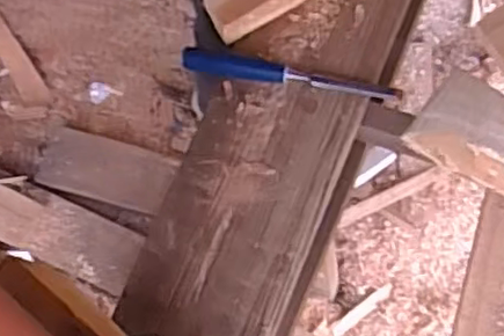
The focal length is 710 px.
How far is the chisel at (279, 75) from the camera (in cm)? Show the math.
Opposite edges: (181, 59), (401, 90)
True size ~ 22.6 cm
Apparent size = sqrt((401 - 181)**2 + (90 - 59)**2) = 222 px
Distance from the camera = focal length * true size / apparent size = 710 * 22.6 / 222 = 72.3 cm
